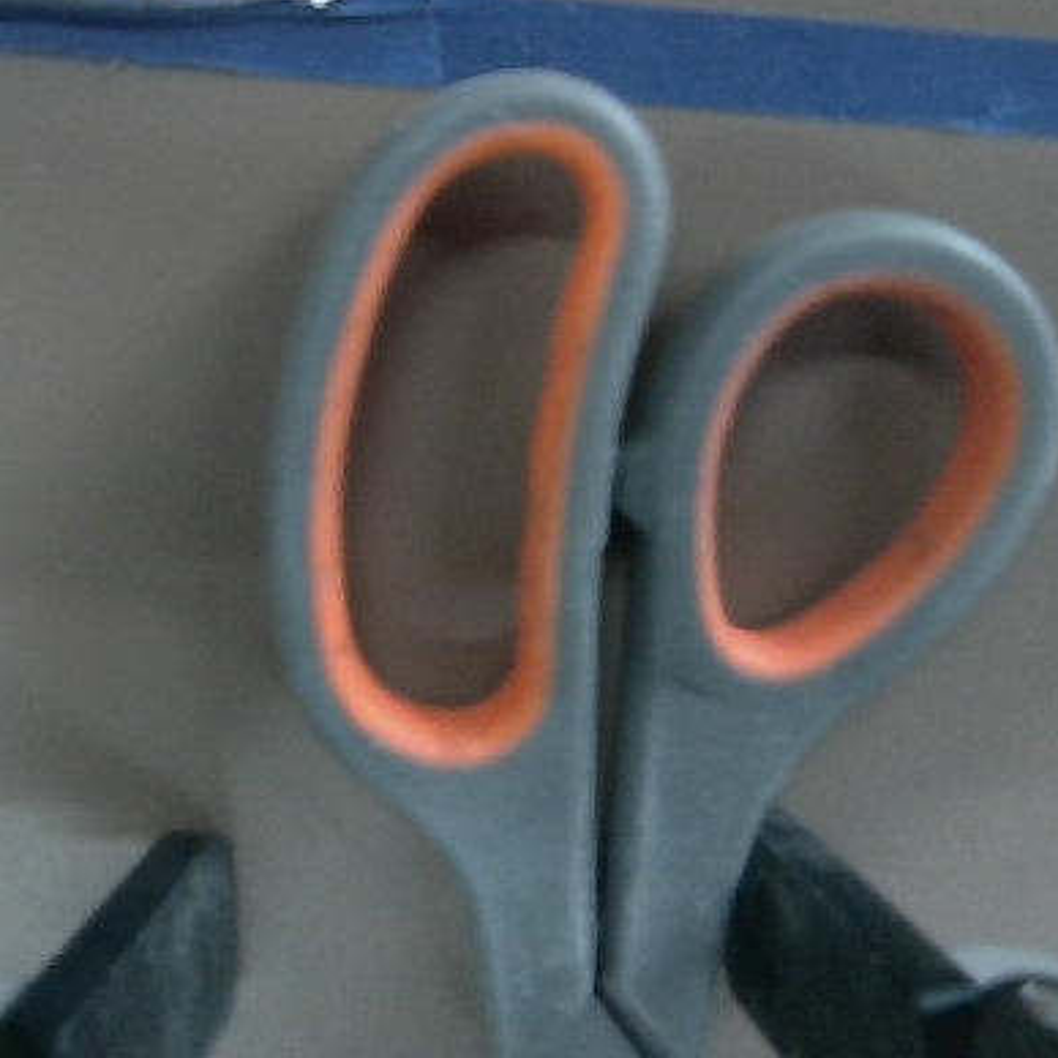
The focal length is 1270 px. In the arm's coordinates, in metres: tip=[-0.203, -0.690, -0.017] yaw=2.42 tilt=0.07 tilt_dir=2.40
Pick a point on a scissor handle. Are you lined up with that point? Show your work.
Scissor handle: pixel (492, 773)
Spot straight below the gripper: (468, 863)
Error right in the picture: about 0.001 m
Error up in the picture: about 0.022 m
Picture right, in the arm's axes = (cos(yaw), sin(yaw)) = (cos(2.42), sin(2.42)) = (-0.751, 0.661)
Picture up, in the arm's axes = (-sin(yaw), cos(yaw)) = (-0.661, -0.751)
Move = error right * picture right + error up * picture up = 0.001 * (-0.751, 0.661) + 0.022 * (-0.661, -0.751) = (-0.015, -0.016) m
New position = tip + move = (-0.203, -0.690) + (-0.015, -0.016) = (-0.218, -0.706) m
Length of the move = sqrt((-0.015)^2 + (-0.016)^2) = 0.022 m
Lined up (within 0.02 m)? 0.022 >= 0.02, so no
